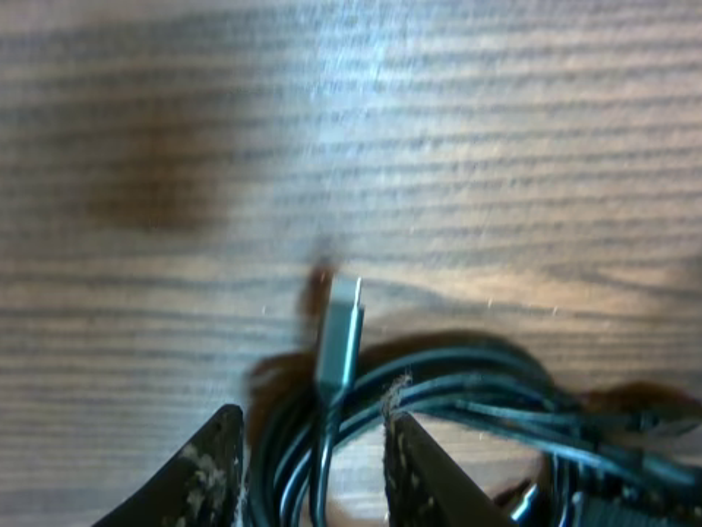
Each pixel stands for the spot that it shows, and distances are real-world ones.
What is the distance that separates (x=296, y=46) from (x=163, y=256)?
0.213 feet

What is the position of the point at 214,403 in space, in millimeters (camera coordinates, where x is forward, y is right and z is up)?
(142, -42, -42)

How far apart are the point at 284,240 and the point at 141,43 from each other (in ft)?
0.20

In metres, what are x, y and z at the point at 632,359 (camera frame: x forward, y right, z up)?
(0.174, 0.100, -0.034)

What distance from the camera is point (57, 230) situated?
118mm

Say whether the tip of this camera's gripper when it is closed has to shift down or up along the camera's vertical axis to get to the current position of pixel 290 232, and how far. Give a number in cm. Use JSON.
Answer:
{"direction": "up", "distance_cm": 4.3}

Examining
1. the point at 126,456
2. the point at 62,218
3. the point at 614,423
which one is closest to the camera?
the point at 62,218

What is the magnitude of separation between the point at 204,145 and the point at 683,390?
19.1 cm

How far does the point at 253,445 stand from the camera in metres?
0.15

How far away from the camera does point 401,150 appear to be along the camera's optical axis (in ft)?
0.43

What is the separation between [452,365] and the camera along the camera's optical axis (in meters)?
0.15

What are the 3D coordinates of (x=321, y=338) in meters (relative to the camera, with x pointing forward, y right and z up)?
(0.127, -0.008, -0.020)

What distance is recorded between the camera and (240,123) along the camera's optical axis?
12.1 centimetres

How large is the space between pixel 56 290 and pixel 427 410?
0.11 meters

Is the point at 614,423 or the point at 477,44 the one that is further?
the point at 614,423

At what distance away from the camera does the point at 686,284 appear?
0.17 meters

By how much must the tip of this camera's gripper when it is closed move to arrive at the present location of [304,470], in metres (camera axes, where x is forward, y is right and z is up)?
(0.047, -0.007, -0.028)

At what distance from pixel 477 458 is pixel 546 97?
0.12 metres

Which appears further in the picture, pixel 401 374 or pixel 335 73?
pixel 401 374

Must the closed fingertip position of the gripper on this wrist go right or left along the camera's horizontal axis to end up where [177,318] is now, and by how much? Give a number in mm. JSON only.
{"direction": "left", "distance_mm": 42}

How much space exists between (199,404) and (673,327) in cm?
16.4

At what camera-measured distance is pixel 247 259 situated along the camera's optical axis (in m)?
0.13

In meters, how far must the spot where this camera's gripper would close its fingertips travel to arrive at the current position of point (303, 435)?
0.05

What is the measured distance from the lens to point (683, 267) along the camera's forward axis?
0.17 metres

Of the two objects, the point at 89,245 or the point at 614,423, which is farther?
the point at 614,423

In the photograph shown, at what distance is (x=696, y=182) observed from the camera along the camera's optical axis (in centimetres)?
15.8

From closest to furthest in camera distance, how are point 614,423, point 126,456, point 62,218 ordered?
point 62,218 < point 126,456 < point 614,423
